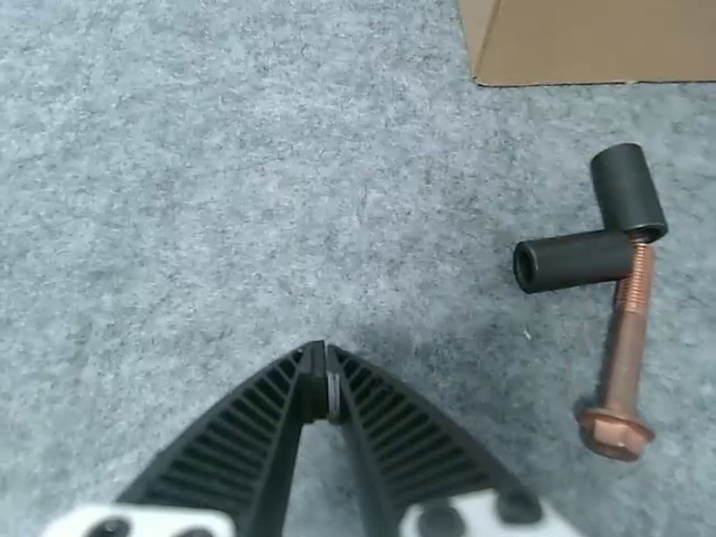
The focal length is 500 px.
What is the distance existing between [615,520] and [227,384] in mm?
125

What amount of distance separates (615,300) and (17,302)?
0.204m

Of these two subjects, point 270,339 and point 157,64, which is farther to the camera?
point 157,64

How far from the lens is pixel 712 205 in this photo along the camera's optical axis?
0.193 m

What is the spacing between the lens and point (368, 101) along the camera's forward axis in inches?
8.29

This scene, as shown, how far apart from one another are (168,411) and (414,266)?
0.310 ft

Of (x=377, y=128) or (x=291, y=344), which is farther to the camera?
(x=377, y=128)

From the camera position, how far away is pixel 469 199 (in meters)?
0.192

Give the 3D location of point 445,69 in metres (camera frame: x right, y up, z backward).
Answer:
(0.038, 0.086, -0.218)

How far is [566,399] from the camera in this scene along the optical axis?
0.537ft

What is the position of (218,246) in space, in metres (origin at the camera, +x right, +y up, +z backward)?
(-0.050, 0.008, -0.182)

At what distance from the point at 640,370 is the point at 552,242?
0.158 ft

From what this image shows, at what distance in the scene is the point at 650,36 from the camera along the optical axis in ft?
0.631

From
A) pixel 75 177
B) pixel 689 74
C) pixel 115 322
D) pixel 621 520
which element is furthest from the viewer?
pixel 689 74

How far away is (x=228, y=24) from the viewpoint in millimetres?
226

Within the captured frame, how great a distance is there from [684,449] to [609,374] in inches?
1.31

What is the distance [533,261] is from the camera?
16.6cm

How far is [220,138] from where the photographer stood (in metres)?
0.201

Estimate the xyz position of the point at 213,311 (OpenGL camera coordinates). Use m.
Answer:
(-0.049, -0.015, -0.173)

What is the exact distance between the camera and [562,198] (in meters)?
0.193

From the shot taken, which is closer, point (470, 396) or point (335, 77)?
point (470, 396)

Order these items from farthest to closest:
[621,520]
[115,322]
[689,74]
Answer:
[689,74] > [115,322] > [621,520]

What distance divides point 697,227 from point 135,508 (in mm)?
204
